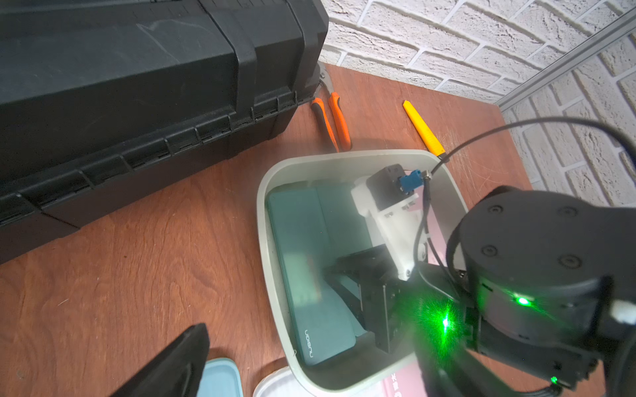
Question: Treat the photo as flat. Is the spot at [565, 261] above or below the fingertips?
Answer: above

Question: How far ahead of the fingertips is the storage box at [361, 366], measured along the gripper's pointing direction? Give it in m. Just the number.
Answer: 0.087

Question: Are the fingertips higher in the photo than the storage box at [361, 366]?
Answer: yes

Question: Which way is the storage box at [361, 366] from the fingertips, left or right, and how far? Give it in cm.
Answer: 5.5 right

